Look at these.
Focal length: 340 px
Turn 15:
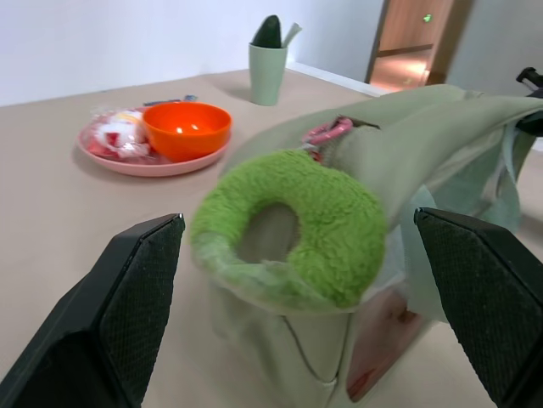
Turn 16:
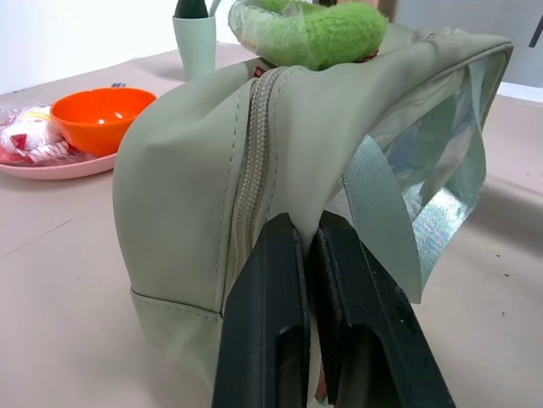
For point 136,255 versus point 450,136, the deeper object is point 450,136.
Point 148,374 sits 19.1 cm from the camera.
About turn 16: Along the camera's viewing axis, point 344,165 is 8.8 cm out.
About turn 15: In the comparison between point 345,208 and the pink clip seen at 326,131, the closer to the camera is point 345,208.
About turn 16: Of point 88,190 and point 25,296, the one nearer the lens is point 25,296.
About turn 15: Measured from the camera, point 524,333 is 6.1 cm away.
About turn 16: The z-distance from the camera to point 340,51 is 12.2 cm.
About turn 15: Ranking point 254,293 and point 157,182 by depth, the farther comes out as point 157,182.
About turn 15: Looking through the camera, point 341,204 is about 10.8 cm away.
